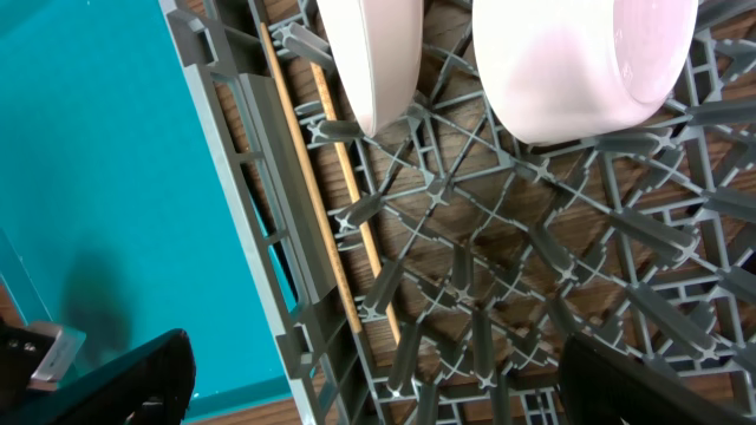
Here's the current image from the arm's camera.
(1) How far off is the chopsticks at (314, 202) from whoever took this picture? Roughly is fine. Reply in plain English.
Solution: The chopsticks at (314, 202) sit about 288 millimetres away.
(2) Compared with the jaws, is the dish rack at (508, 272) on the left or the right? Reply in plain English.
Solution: Hmm, right.
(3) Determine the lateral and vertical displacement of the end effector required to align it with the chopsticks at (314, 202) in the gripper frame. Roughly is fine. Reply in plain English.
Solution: The gripper should go 46 millimetres left and 43 millimetres down.
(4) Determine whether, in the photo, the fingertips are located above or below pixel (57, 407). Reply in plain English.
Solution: The fingertips appear above pixel (57, 407) in the photo.
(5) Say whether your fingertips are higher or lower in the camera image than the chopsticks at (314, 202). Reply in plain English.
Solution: In the camera image, the fingertips appear lower than the chopsticks at (314, 202).
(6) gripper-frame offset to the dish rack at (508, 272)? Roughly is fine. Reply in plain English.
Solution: The hand-frame displacement from the fingertips to the dish rack at (508, 272) is 96 millimetres right, 84 millimetres down and 163 millimetres forward.
